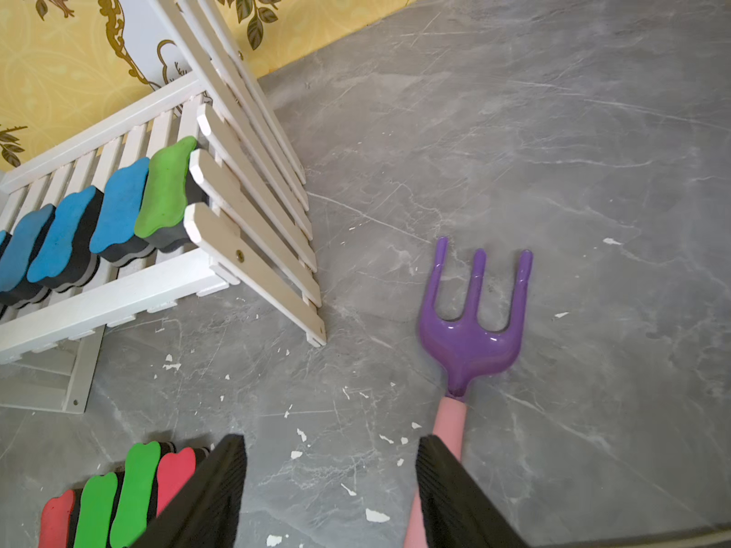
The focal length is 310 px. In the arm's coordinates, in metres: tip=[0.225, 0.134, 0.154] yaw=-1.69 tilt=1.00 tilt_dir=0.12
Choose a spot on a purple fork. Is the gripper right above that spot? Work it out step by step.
Purple fork: pixel (473, 328)
Where the gripper would land: (399, 453)
Gap right in the picture ≈ 0.065 m
Gap up in the picture ≈ 0.078 m
Picture right, in the arm's axes = (cos(yaw), sin(yaw)) = (cos(-1.69), sin(-1.69)) = (-0.119, -0.993)
Picture up, in the arm's axes = (-sin(yaw), cos(yaw)) = (0.993, -0.119)
Move = gap right · picture right + gap up · picture up = 0.065 · (-0.119, -0.993) + 0.078 · (0.993, -0.119) = (0.070, -0.074) m
Target = tip + move = (0.225, 0.134) + (0.070, -0.074) = (0.295, 0.060) m
Distance to move = √(0.070² + (-0.074)²) = 0.102 m
Lined up (within 0.02 m)? 0.102 ≥ 0.02, so no
